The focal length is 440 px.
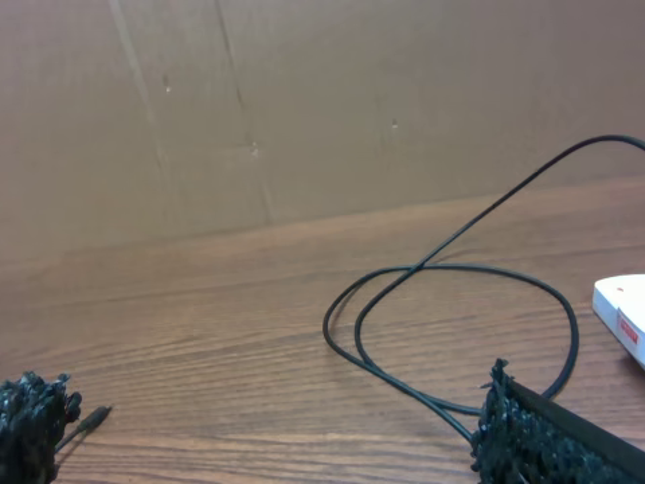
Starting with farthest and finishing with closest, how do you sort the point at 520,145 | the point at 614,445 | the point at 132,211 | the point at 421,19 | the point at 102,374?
the point at 132,211 > the point at 520,145 > the point at 421,19 > the point at 102,374 > the point at 614,445

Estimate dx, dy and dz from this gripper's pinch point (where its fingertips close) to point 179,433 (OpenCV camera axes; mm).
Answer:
(-100, 113, 231)

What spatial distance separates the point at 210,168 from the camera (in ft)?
2.05

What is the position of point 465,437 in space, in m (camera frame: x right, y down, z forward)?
(0.090, 0.124, 0.287)

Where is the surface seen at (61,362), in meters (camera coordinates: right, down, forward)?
(-0.278, 0.128, 0.435)

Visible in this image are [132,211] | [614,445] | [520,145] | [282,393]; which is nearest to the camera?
[614,445]

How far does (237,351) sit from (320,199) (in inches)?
11.44

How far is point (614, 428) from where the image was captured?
0.28 metres

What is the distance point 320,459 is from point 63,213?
60.8 cm

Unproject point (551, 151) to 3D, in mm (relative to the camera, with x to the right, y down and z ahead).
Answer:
(283, -114, 575)

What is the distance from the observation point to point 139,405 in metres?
0.36

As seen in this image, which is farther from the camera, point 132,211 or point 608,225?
point 132,211

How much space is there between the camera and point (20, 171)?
65.3cm

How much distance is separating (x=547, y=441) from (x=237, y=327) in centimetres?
38.4

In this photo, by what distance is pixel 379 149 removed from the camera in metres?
0.59

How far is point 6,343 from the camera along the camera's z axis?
19.22 inches

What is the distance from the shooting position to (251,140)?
60.2 centimetres

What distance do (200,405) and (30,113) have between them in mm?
543

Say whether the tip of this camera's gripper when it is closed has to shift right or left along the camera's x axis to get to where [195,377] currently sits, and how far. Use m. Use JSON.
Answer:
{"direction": "left", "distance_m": 0.104}

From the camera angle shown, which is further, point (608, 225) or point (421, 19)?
point (421, 19)

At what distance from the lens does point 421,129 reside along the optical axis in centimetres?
57.7

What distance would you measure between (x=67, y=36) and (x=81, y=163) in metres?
0.18

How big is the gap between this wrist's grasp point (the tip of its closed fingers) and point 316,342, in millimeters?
306

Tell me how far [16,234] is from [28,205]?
0.07m

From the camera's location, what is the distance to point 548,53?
527 millimetres

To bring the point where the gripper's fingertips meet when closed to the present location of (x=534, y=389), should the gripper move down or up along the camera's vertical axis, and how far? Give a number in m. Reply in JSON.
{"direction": "down", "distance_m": 0.066}

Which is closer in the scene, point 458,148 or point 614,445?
point 614,445
